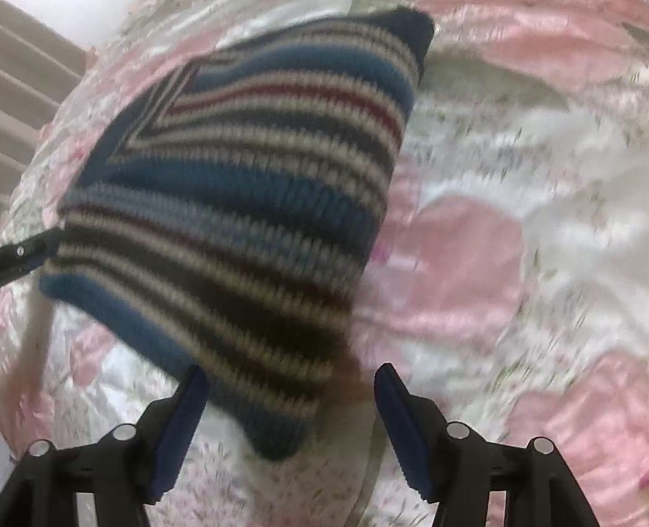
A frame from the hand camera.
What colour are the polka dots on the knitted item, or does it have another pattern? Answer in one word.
Stripes

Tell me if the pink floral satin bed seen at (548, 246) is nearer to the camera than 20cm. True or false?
true

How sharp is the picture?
Slightly soft and blurry

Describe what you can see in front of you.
A striped knitted item in blue, brown, beige and dark red is above a shiny fabric surface printed with pink flowers. My black gripper fingers are at the bottom of the view, and another dark gripper-like part is at the left edge by the knitted item. A ridged, greyish-beige surface shows in the top left corner.

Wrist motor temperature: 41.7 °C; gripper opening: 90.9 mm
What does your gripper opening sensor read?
My gripper opening sensor reads 90.9 mm.

